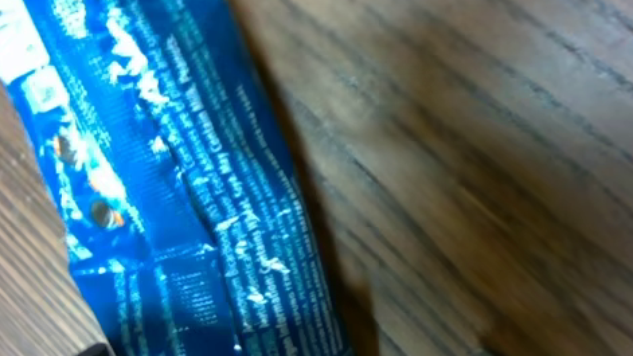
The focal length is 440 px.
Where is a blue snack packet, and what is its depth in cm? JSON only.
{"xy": [121, 62], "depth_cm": 7.9}
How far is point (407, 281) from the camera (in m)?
0.097
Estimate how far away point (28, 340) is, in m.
0.137
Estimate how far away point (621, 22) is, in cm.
7.6
